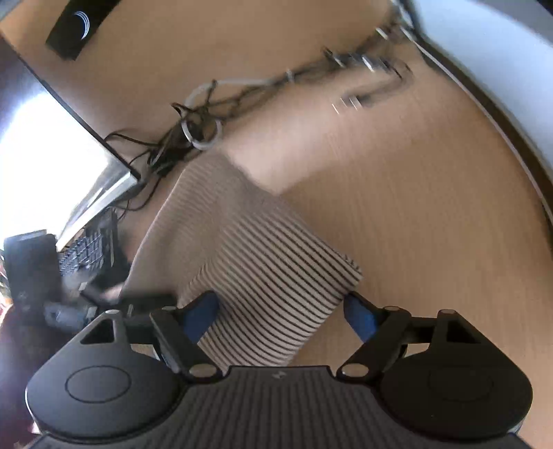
how much behind the light wooden counter at (397,214) is pixel (136,83)
Measure in inches. 5.6 inches
Where along the depth axis is the black keyboard at (90,252), counting from the camera (inches)? 15.2 inches
For this image, determine the depth of pixel (485,204). Measure in inches. 5.6 inches
